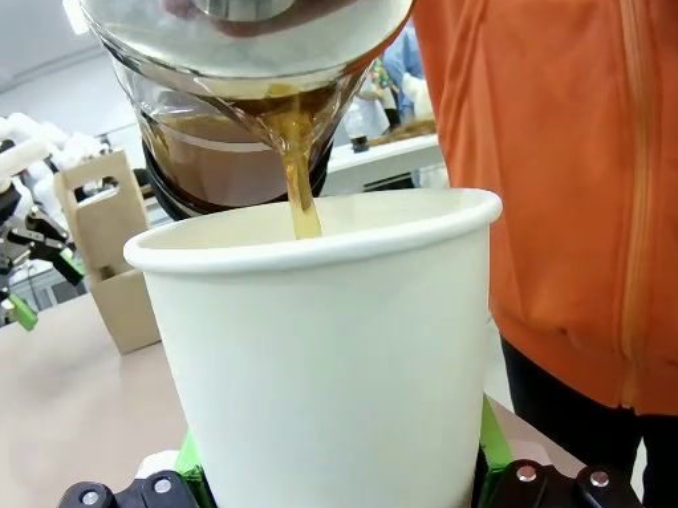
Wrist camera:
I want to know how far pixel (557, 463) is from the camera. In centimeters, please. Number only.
23.5

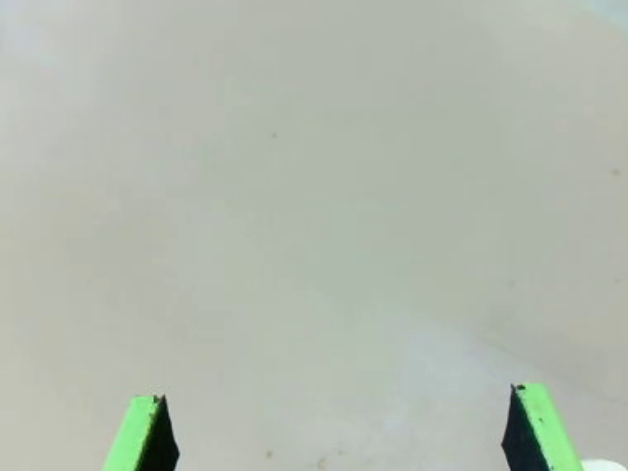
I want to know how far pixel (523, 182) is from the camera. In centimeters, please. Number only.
30.5

